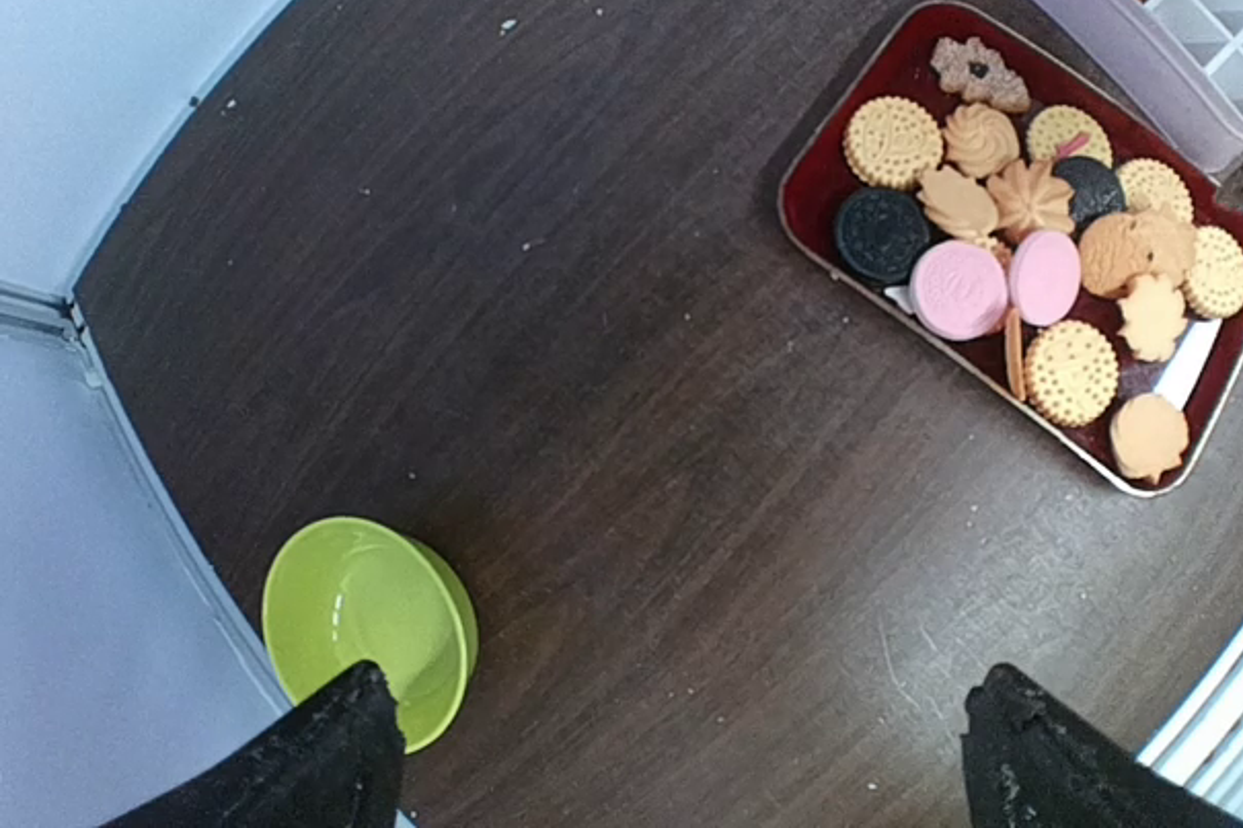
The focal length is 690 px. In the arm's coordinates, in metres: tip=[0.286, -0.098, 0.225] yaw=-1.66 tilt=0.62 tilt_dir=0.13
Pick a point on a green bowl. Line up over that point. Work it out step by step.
Green bowl: at (358, 590)
Going straight down, the gripper lands at: (755, 558)
Offset right in the picture ≈ -0.195 m
Offset up in the picture ≈ -0.027 m
Picture right, in the arm's axes = (cos(yaw), sin(yaw)) = (cos(-1.66), sin(-1.66)) = (-0.089, -0.996)
Picture up, in the arm's axes = (-sin(yaw), cos(yaw)) = (0.996, -0.089)
Move = offset right * picture right + offset up * picture up = -0.195 * (-0.089, -0.996) + (-0.027) * (0.996, -0.089) = (-0.010, 0.197) m
Goal = tip + move = (0.286, -0.098) + (-0.010, 0.197) = (0.276, 0.099) m
Distance to move = sqrt((-0.010)^2 + 0.197^2) = 0.197 m
Lined up before moving (within 0.02 m)? 0.197 >= 0.02, so no
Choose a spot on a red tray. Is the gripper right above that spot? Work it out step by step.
Red tray: at (818, 181)
Going straight down, the gripper lands at: (755, 558)
Offset right in the picture ≈ 0.033 m
Offset up in the picture ≈ 0.174 m
Picture right, in the arm's axes = (cos(yaw), sin(yaw)) = (cos(-1.66), sin(-1.66)) = (-0.089, -0.996)
Picture up, in the arm's axes = (-sin(yaw), cos(yaw)) = (0.996, -0.089)
Move = offset right * picture right + offset up * picture up = 0.033 * (-0.089, -0.996) + 0.174 * (0.996, -0.089) = (0.170, -0.048) m
Goal = tip + move = (0.286, -0.098) + (0.170, -0.048) = (0.456, -0.146) m
Distance to move = sqrt(0.170^2 + (-0.048)^2) = 0.177 m
Lined up (within 0.02 m)? 0.177 >= 0.02, so no
